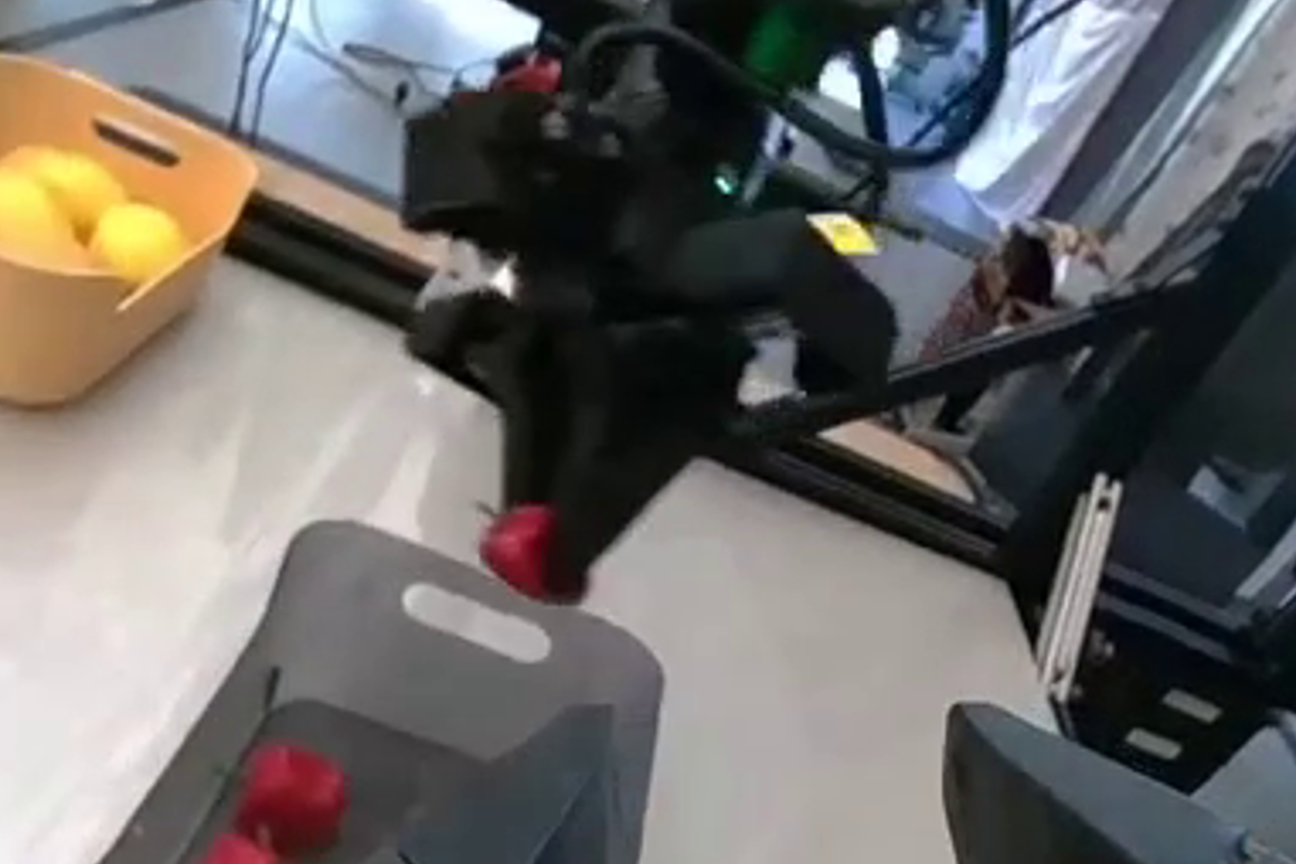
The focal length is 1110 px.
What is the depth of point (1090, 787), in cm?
8.4
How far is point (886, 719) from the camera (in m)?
0.581
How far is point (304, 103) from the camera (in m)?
3.431
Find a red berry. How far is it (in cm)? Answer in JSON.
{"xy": [297, 784], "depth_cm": 36.3}
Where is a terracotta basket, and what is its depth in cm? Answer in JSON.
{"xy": [25, 331], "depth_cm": 45.8}
